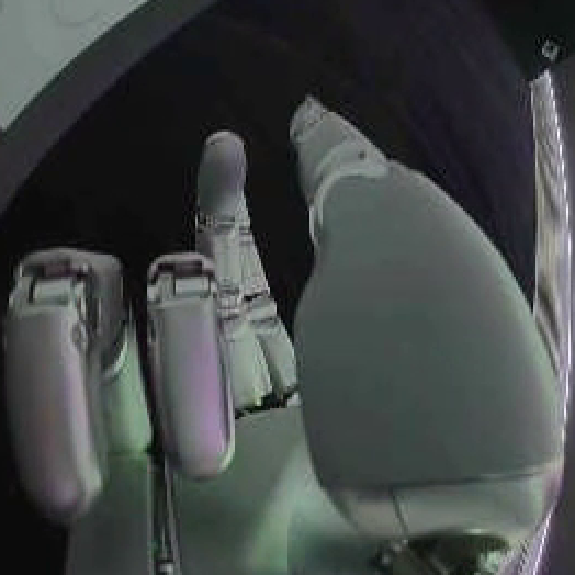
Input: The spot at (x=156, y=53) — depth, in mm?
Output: 267 mm
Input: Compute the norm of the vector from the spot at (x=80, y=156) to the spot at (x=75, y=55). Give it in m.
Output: 0.087 m
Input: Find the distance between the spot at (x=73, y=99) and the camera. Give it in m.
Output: 0.204 m
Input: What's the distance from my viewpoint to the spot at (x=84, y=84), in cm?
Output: 20.5 cm
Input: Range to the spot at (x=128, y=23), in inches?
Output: 7.7 in
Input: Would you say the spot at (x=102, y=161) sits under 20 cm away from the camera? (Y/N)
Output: N
